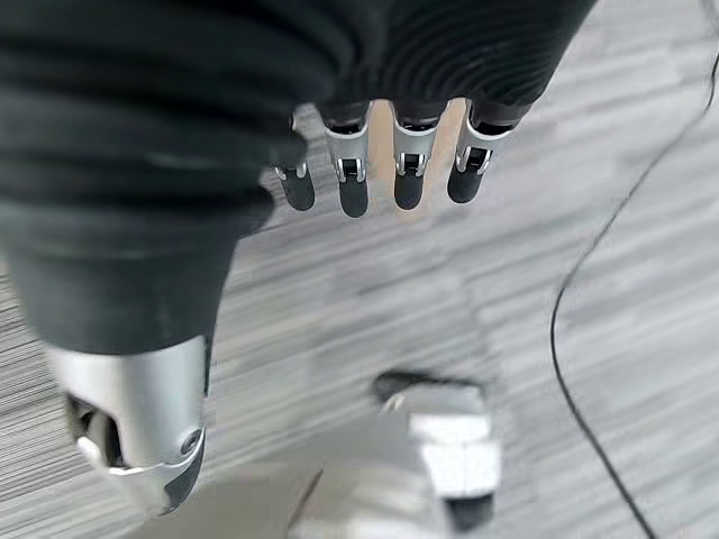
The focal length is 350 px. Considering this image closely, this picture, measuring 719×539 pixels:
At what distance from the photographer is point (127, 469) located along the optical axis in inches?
2.88

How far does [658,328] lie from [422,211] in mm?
477

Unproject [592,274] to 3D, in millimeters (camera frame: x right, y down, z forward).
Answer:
(455, -21, 646)

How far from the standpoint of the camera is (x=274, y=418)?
0.617 meters

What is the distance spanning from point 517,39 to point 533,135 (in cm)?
71.0

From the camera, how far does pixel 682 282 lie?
2.130 feet

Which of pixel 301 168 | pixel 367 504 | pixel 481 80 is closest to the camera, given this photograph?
pixel 481 80

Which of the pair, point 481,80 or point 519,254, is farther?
point 519,254

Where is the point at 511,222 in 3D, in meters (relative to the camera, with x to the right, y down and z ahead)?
(0.309, -0.115, 0.649)

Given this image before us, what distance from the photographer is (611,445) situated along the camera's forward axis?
0.628m

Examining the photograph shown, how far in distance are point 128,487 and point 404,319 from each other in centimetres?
57.5

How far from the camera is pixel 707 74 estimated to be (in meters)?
0.675

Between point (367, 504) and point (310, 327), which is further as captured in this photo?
point (310, 327)

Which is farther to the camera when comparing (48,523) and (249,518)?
(48,523)

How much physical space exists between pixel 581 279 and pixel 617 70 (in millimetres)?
410

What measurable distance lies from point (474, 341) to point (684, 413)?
405mm

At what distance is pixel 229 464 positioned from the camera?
0.611 meters

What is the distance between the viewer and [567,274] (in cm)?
64.5

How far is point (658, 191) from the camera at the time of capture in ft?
2.156

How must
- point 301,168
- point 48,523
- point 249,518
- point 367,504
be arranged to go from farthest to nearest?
point 48,523
point 367,504
point 249,518
point 301,168

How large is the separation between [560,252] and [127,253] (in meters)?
0.735

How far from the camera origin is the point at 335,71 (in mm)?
65

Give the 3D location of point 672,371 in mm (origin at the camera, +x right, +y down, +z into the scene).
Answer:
(598, 154, 639)
